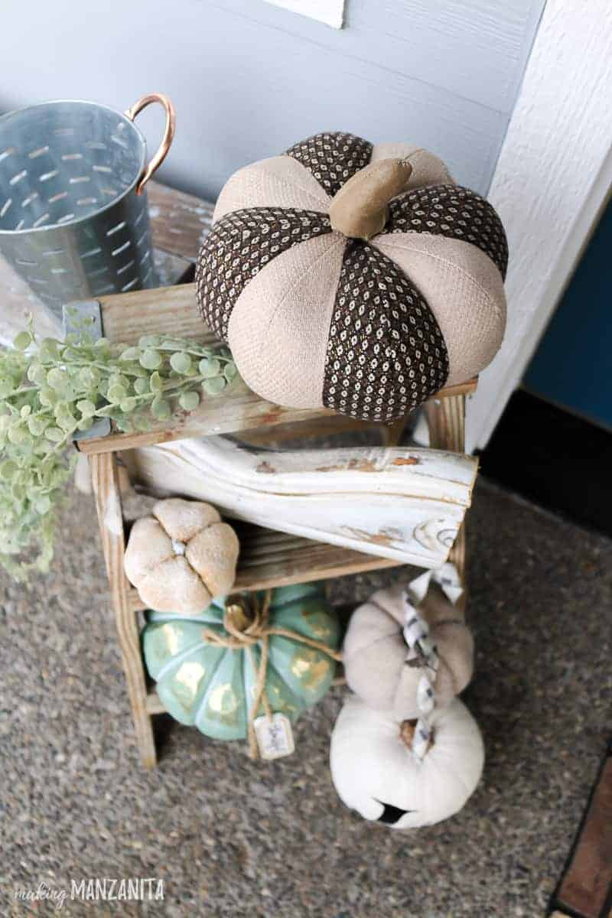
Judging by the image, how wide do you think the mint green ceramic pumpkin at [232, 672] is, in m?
roughly 0.226 meters
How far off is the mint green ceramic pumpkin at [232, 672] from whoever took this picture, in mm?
The mint green ceramic pumpkin at [232, 672] sits about 1462 millimeters away.
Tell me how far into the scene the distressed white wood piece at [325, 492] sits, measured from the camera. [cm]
Maybe 122.4 centimeters.
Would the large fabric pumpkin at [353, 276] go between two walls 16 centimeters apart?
no
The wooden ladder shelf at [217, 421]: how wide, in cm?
About 41.6 centimeters across.
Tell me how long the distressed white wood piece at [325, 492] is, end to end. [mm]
It's about 353 millimeters long.
